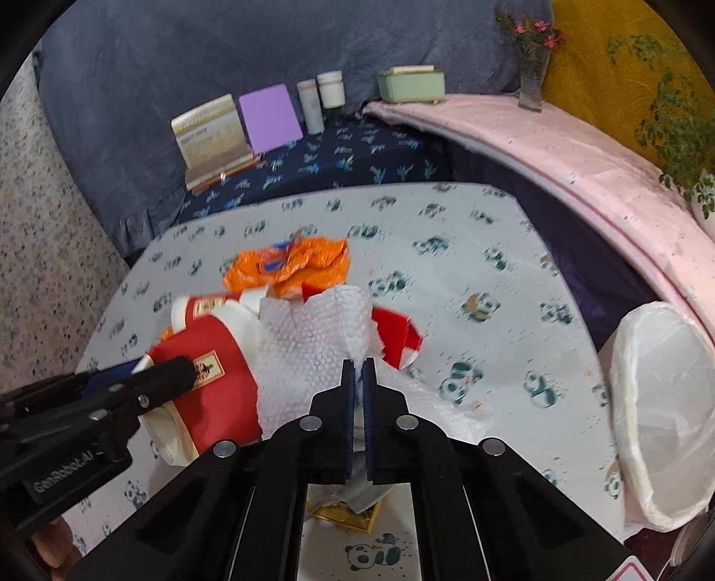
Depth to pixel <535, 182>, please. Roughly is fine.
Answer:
35 centimetres
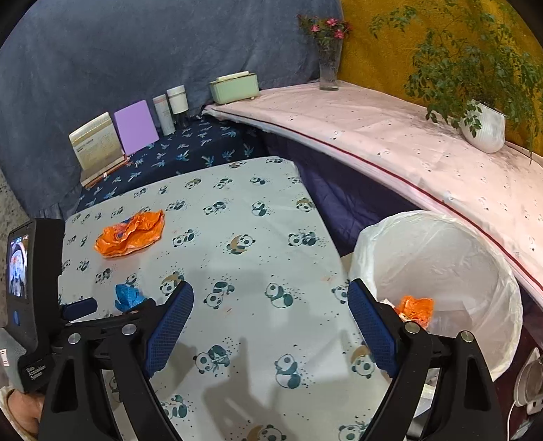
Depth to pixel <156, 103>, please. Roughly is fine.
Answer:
75 centimetres
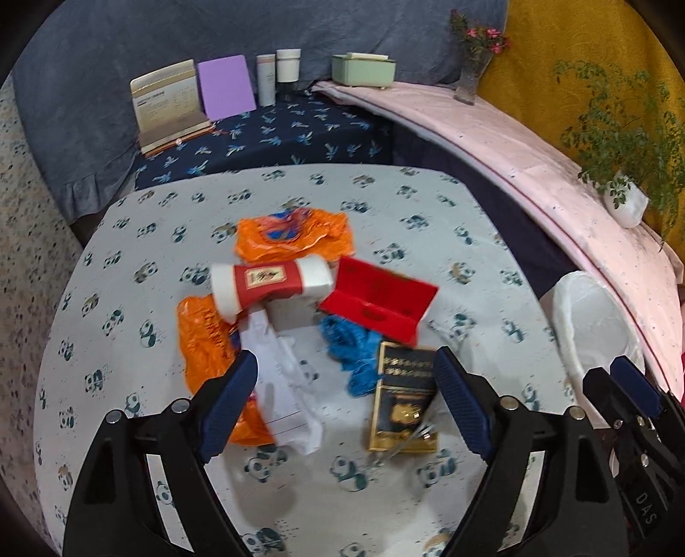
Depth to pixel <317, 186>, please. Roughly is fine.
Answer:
37 centimetres
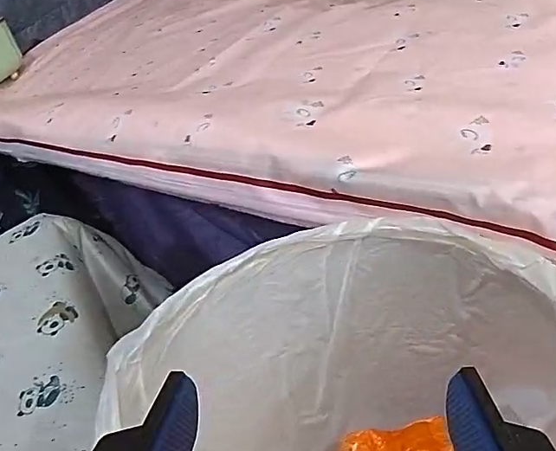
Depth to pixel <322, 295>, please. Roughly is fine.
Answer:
33 centimetres
